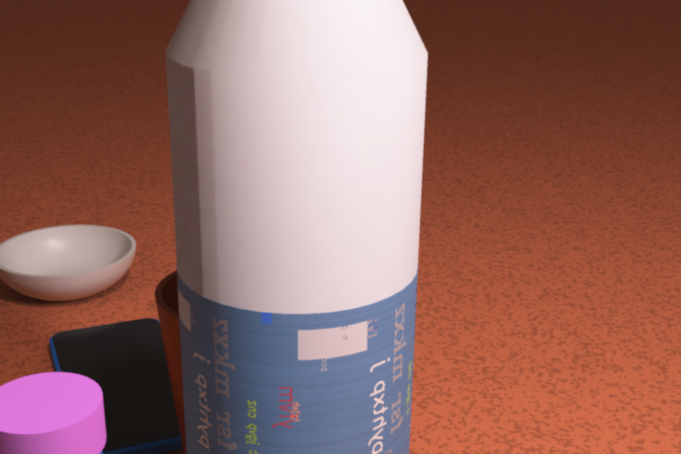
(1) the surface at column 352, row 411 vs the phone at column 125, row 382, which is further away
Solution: The phone at column 125, row 382
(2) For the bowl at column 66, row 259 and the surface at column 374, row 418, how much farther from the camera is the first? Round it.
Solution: 39cm
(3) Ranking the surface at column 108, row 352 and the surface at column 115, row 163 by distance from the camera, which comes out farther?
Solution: The surface at column 115, row 163
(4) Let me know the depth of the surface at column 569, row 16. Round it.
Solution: 210cm
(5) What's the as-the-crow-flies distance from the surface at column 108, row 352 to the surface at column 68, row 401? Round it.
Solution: 35cm
